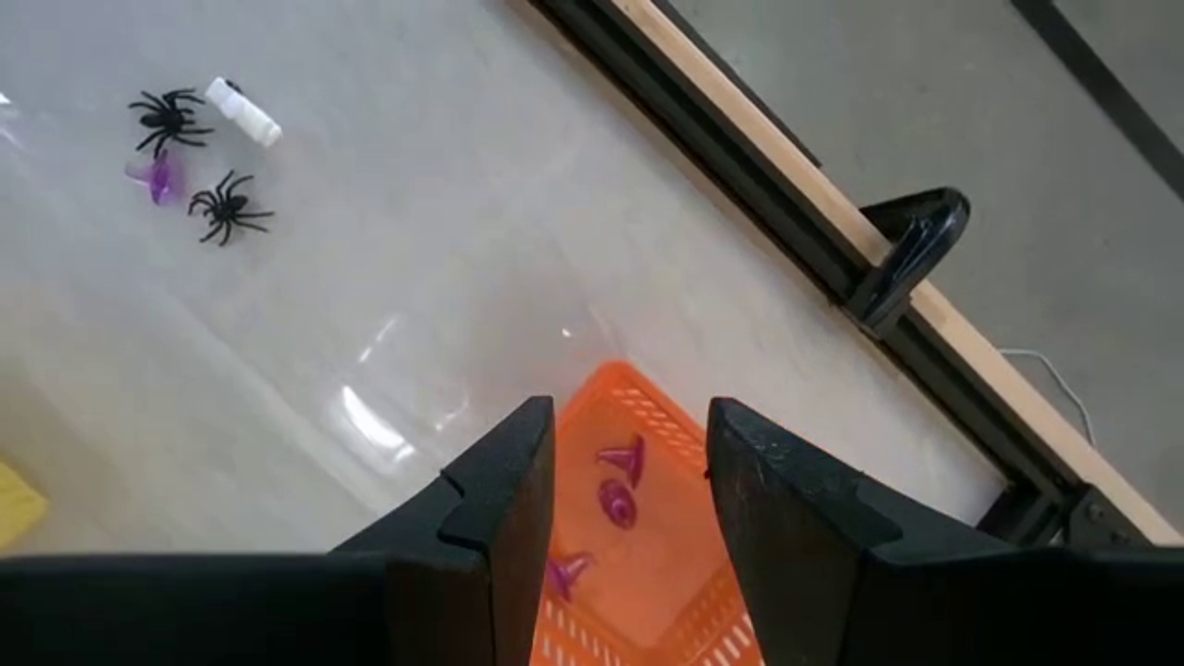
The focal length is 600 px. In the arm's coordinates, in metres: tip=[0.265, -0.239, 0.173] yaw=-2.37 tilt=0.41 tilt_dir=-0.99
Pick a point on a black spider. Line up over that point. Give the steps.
Black spider: pixel (224, 204)
Spot straight below the gripper: (589, 390)
Error right in the image ≈ -0.156 m
Error up in the image ≈ 0.079 m
Image right, in the arm's axes = (cos(yaw), sin(yaw)) = (cos(-2.37), sin(-2.37)) = (-0.717, -0.697)
Image up, in the arm's axes = (-sin(yaw), cos(yaw)) = (0.697, -0.717)
Move = error right × image right + error up × image up = -0.156 × (-0.717, -0.697) + 0.079 × (0.697, -0.717) = (0.167, 0.052) m
Goal = tip + move = (0.265, -0.239) + (0.167, 0.052) = (0.432, -0.187) m
Length of the move = √(0.167² + 0.052²) = 0.175 m
Lined up before the move (within 0.02 m)? 0.175 ≥ 0.02, so no
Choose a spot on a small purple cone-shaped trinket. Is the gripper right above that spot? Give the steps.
Small purple cone-shaped trinket: pixel (626, 456)
Spot straight below the gripper: (589, 390)
Error right in the image ≈ 0.021 m
Error up in the image ≈ -0.033 m
Image right, in the arm's axes = (cos(yaw), sin(yaw)) = (cos(-2.37), sin(-2.37)) = (-0.717, -0.697)
Image up, in the arm's axes = (-sin(yaw), cos(yaw)) = (0.697, -0.717)
Move = error right × image right + error up × image up = 0.021 × (-0.717, -0.697) + (-0.033) × (0.697, -0.717) = (-0.038, 0.009) m
Goal = tip + move = (0.265, -0.239) + (-0.038, 0.009) = (0.227, -0.230) m
Length of the move = √((-0.038)² + 0.009²) = 0.039 m
Lined up (within 0.02 m)? 0.039 ≥ 0.02, so no
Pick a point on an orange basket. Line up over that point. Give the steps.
Orange basket: pixel (652, 609)
Spot straight below the gripper: (589, 390)
Error right in the image ≈ 0.034 m
Error up in the image ≈ -0.107 m
Image right, in the arm's axes = (cos(yaw), sin(yaw)) = (cos(-2.37), sin(-2.37)) = (-0.717, -0.697)
Image up, in the arm's axes = (-sin(yaw), cos(yaw)) = (0.697, -0.717)
Move = error right × image right + error up × image up = 0.034 × (-0.717, -0.697) + (-0.107) × (0.697, -0.717) = (-0.099, 0.053) m
Goal = tip + move = (0.265, -0.239) + (-0.099, 0.053) = (0.166, -0.186) m
Length of the move = √((-0.099)² + 0.053²) = 0.112 m
Lined up before the move (within 0.02 m)? 0.112 ≥ 0.02, so no
